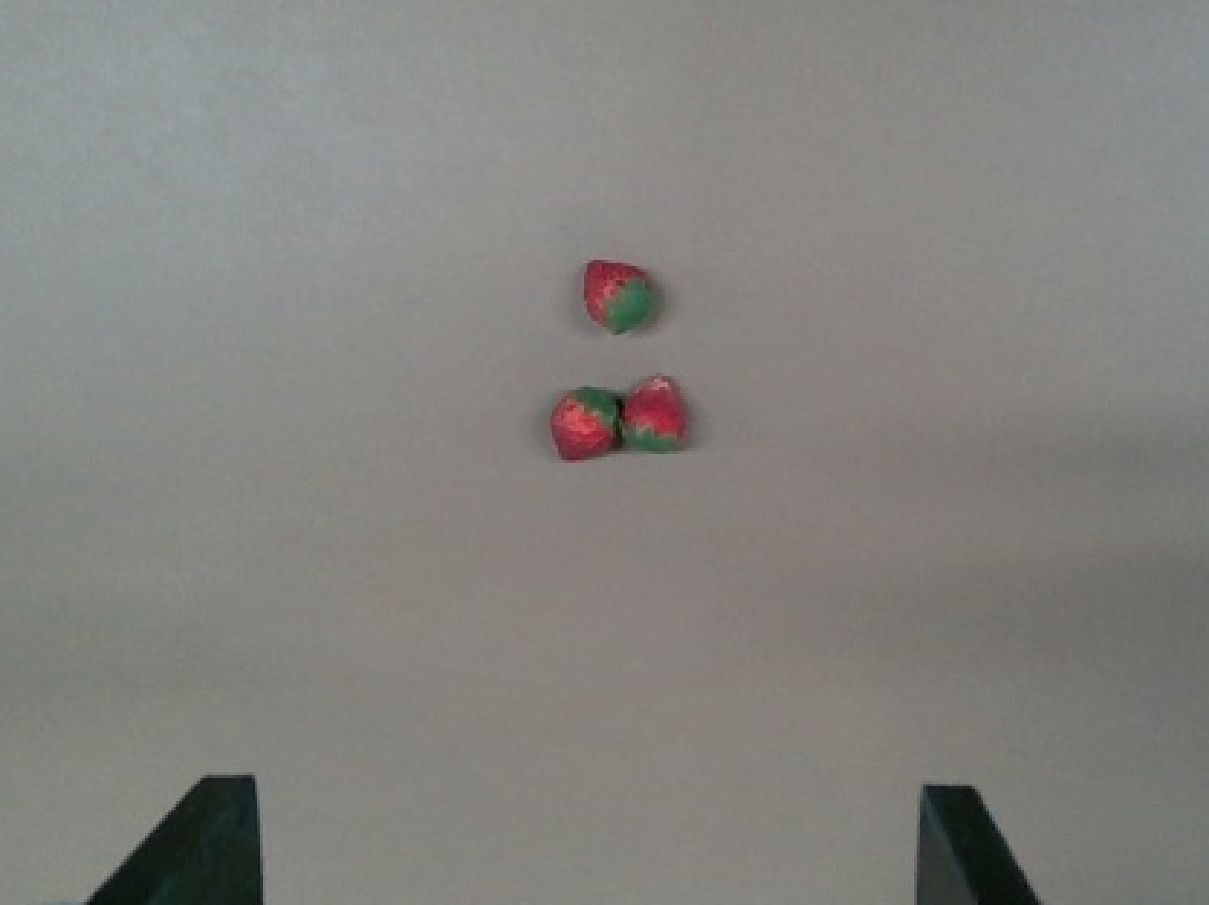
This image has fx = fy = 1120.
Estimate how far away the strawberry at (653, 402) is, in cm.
54.4
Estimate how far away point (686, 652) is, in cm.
57.4
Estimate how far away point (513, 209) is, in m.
0.543
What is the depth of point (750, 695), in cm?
57.7
